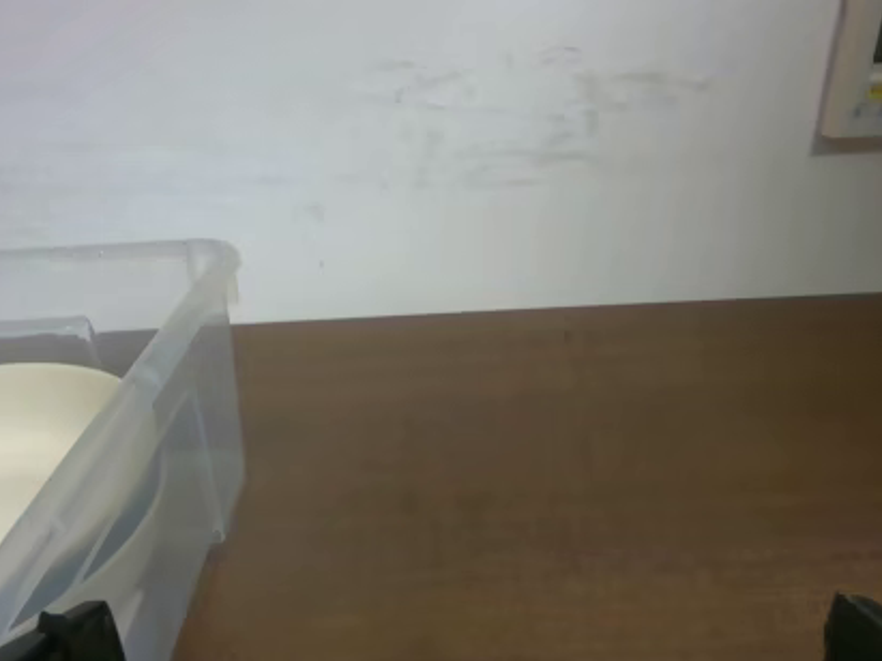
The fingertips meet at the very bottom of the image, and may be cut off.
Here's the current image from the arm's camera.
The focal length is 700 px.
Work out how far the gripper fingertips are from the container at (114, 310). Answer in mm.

Approx. 365 mm

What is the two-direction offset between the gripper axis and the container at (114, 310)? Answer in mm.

Left: 196 mm, down: 54 mm

